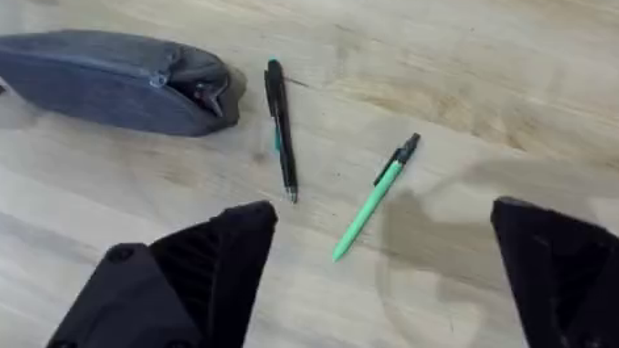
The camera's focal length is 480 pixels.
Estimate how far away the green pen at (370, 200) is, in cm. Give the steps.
Real size: about 14.5 cm
Opposite edges: (332, 259), (415, 134)
Size in the image = sqrt((415 - 332)^2 + (259 - 134)^2) = 150 px
Distance = focal length * real size / size in the image = 480 * 14.5 / 150 = 46.4 cm
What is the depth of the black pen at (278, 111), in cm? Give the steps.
Real size: about 13.9 cm
Opposite edges: (271, 61), (291, 200)
Size in the image = sqrt((291 - 271)^2 + (200 - 61)^2) = 140 px
Distance = focal length * real size / size in the image = 480 * 13.9 / 140 = 47.7 cm
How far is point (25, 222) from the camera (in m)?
0.514
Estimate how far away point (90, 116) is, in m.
0.487
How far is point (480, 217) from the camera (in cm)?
45.5
